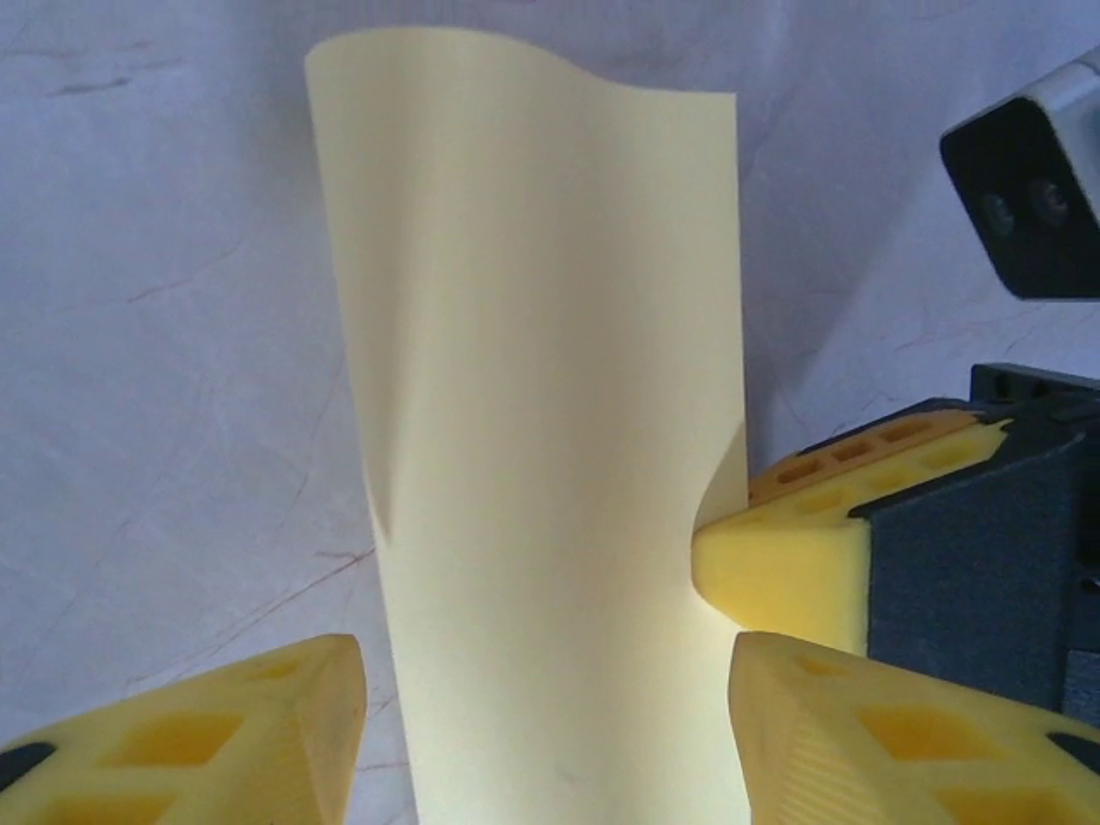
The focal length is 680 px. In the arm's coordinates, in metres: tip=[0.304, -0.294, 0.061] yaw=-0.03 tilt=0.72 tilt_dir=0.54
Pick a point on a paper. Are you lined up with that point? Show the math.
Paper: pixel (533, 213)
Going straight down, the gripper lands at: (418, 591)
Offset right in the picture ≈ 0.021 m
Offset up in the picture ≈ 0.069 m
Picture right, in the arm's axes = (cos(yaw), sin(yaw)) = (cos(-0.03), sin(-0.03)) = (1.000, -0.030)
Picture up, in the arm's axes = (-sin(yaw), cos(yaw)) = (0.030, 1.000)
Move = offset right · picture right + offset up · picture up = 0.021 · (1.000, -0.030) + 0.069 · (0.030, 1.000) = (0.023, 0.068) m
Goal = tip + move = (0.304, -0.294) + (0.023, 0.068) = (0.327, -0.226) m
Length of the move = √(0.023² + 0.068²) = 0.072 m
Lined up (within 0.02 m)? 0.072 ≥ 0.02, so no
